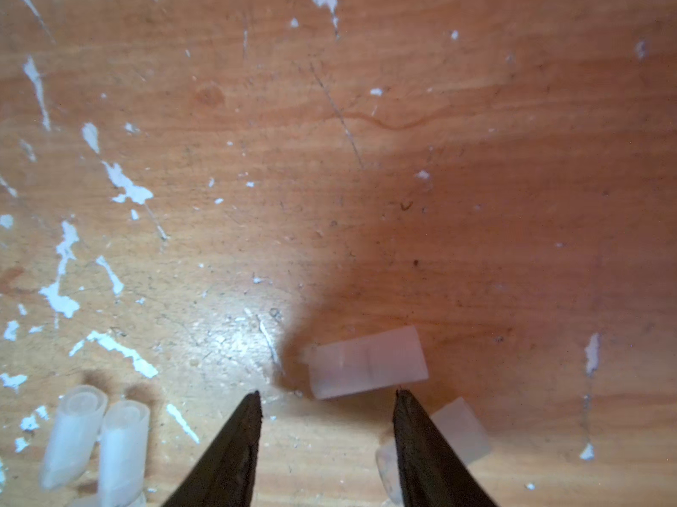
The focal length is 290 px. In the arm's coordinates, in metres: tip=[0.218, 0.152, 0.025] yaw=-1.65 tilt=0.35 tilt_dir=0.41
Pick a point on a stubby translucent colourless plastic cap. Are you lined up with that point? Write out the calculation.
Stubby translucent colourless plastic cap: at (80, 412)
Spot straight below the gripper: (329, 387)
Error right in the image ≈ -0.095 m
Error up in the image ≈ -0.013 m
Image right, in the arm's axes = (cos(yaw), sin(yaw)) = (cos(-1.65), sin(-1.65)) = (-0.079, -0.997)
Image up, in the arm's axes = (-sin(yaw), cos(yaw)) = (0.997, -0.079)
Move = error right · image right + error up · image up = -0.095 · (-0.079, -0.997) + (-0.013) · (0.997, -0.079) = (-0.005, 0.096) m
New position = tip + move = (0.218, 0.152) + (-0.005, 0.096) = (0.213, 0.248) m
Distance to move = √((-0.005)² + 0.096²) = 0.096 m
Lined up (within 0.02 m)? 0.096 ≥ 0.02, so no
